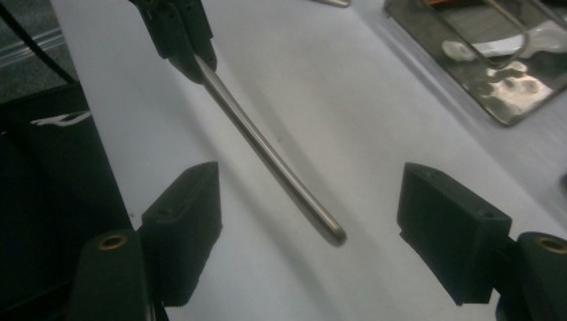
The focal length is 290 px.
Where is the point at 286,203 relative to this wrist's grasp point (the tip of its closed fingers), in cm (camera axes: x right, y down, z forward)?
(-0.6, 2.2, 7.8)

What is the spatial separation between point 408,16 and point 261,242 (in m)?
0.21

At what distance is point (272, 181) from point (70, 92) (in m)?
0.32

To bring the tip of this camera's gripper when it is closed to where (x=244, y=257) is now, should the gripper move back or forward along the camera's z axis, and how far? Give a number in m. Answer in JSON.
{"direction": "forward", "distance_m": 0.064}

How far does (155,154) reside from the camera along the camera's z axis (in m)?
0.20

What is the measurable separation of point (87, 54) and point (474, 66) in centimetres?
30.1

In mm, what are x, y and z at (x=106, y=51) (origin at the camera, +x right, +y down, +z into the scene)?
(-147, -91, 240)

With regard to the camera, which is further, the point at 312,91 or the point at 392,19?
the point at 392,19

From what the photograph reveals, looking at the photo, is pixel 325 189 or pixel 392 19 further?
pixel 392 19

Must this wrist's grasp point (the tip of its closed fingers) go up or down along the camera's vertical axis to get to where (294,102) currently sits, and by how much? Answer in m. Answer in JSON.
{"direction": "up", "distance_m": 0.051}

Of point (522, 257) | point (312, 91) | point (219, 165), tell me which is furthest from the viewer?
point (312, 91)

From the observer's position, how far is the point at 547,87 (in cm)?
21.8

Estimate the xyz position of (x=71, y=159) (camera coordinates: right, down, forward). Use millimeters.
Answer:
(-188, -1, 256)

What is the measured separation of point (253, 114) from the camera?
0.22 meters

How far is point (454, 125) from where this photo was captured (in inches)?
8.53

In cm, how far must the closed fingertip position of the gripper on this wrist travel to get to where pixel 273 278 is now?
8.9

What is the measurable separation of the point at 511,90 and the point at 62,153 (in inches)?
14.63

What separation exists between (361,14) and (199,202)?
25.0 cm

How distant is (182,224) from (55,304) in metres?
0.20

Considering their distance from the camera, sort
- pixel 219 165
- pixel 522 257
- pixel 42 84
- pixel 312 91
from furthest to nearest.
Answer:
pixel 42 84 → pixel 312 91 → pixel 219 165 → pixel 522 257

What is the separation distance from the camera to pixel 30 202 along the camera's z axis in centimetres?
21.9

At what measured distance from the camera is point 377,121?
0.22 meters

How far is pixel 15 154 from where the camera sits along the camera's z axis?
237 mm

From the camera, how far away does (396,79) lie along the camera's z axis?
0.23 meters

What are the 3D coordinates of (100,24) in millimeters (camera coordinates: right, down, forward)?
(-159, -118, 251)

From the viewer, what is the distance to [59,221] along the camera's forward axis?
0.757ft
